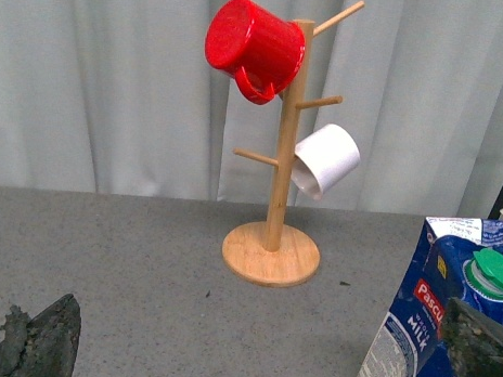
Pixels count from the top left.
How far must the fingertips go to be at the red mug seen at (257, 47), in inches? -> It's 13.1 inches.
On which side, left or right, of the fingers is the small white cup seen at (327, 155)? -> For the small white cup seen at (327, 155), it's right.
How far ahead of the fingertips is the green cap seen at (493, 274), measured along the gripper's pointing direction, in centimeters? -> Roughly 13.1 centimeters ahead of the tips.
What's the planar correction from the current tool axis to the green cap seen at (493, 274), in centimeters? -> In gripper coordinates, pointing the fingers straight at the green cap seen at (493, 274) calls for a shift of 15.6 centimeters to the right and 8.1 centimeters down.
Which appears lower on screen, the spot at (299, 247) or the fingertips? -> The fingertips are lower in the image.
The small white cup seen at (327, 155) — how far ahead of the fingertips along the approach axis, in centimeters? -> Roughly 39.9 centimeters ahead of the tips.
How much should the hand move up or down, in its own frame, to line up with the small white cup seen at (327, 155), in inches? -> The gripper's vertical error to the small white cup seen at (327, 155), expressed in its own frame, is 4.1 inches down.
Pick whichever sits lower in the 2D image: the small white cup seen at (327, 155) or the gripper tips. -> In the 2D image, the gripper tips appear lower than the small white cup seen at (327, 155).
